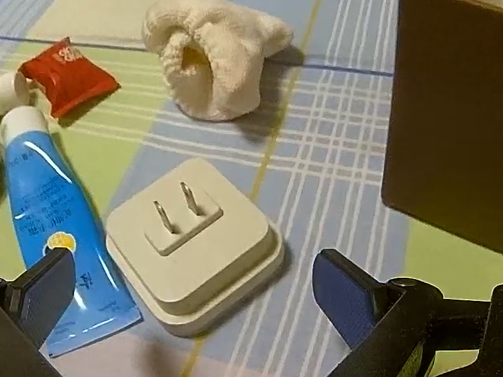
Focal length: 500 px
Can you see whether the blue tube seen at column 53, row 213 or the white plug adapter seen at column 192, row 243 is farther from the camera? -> The blue tube is the more distant one.
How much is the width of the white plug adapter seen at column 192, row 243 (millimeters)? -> Looks like 61 millimeters.
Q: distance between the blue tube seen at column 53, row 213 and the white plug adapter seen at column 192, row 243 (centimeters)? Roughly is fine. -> ~8 centimeters
